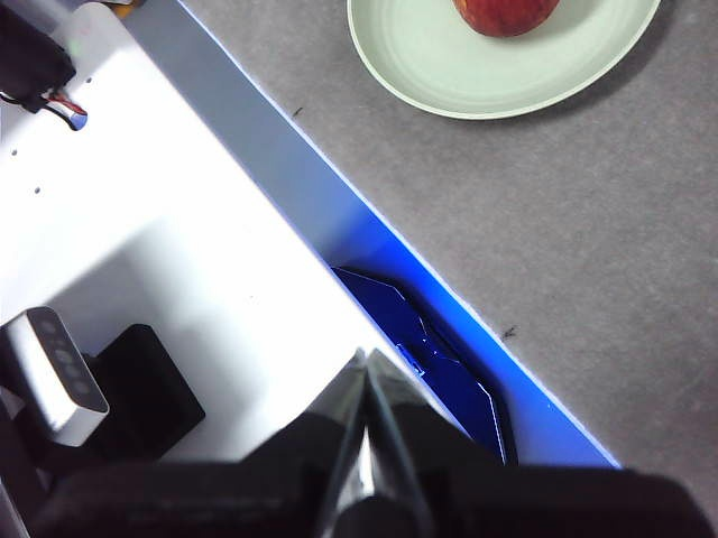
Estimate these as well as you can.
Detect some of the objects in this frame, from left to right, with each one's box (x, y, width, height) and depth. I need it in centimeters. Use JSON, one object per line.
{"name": "black and silver device", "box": [0, 307, 109, 140], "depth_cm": 25.0}
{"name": "light green plate", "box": [348, 0, 312, 119], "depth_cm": 35.6}

